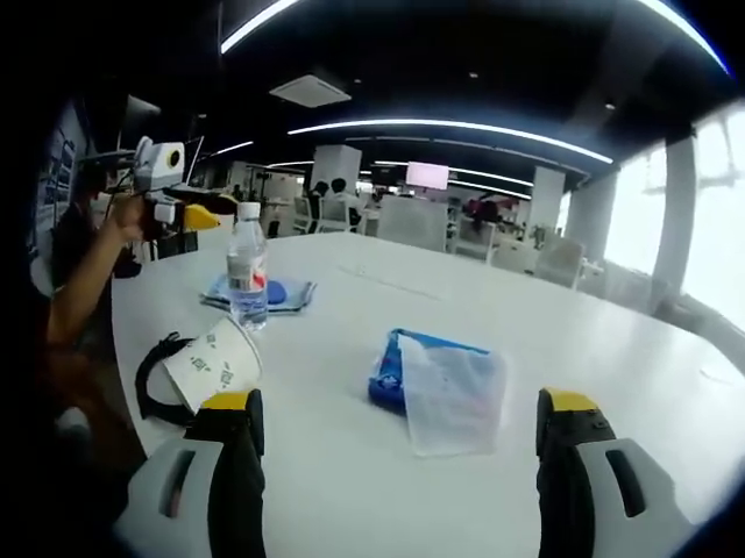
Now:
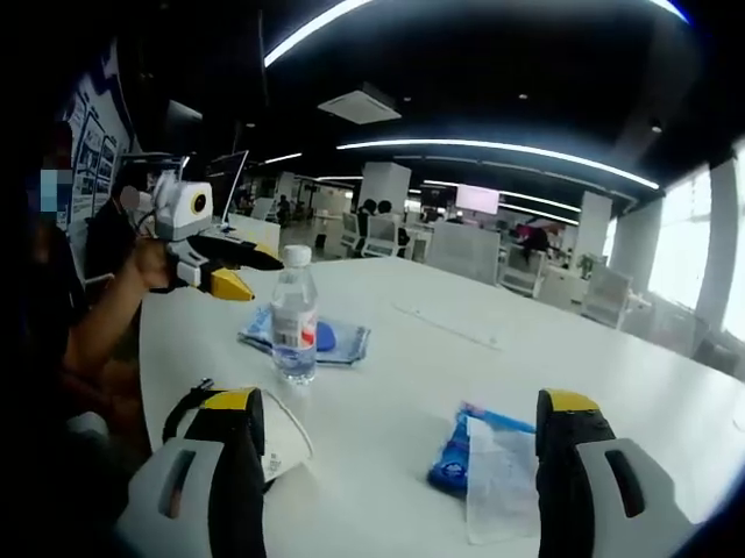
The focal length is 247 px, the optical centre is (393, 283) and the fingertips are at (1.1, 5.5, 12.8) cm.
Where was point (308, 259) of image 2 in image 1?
[258, 212]
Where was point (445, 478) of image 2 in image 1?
[382, 390]
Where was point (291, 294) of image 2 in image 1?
[244, 246]
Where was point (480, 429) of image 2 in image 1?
[411, 344]
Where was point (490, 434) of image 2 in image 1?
[421, 349]
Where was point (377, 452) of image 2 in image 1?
[322, 377]
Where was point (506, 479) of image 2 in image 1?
[443, 392]
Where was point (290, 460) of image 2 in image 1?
[242, 376]
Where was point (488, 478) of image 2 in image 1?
[424, 390]
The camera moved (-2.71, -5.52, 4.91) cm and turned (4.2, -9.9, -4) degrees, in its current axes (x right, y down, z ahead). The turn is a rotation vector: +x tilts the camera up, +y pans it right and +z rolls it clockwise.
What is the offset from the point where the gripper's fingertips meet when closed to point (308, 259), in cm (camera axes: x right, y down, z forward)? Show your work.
In image 1: (258, 212)
Lens distortion: too large to triangulate
Depth ≈ 25.8 cm
Right of the camera ≈ -9.3 cm
Down from the camera ≈ -2.6 cm
Offset = (right, down, depth) − fingertips = (-9.3, -2.6, 25.8) − (1.1, 5.5, 12.8) = (-10.4, -8.1, 13.0) cm
Is that point where the fingertips would close? no
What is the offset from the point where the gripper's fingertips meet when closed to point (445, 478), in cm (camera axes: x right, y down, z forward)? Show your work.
In image 1: (382, 390)
Lens distortion: too large to triangulate
Depth ≈ 17.2 cm
Right of the camera ≈ 4.7 cm
Down from the camera ≈ 18.1 cm
Offset = (right, down, depth) − fingertips = (4.7, 18.1, 17.2) − (1.1, 5.5, 12.8) = (3.6, 12.6, 4.4) cm
Is that point where the fingertips would close? no
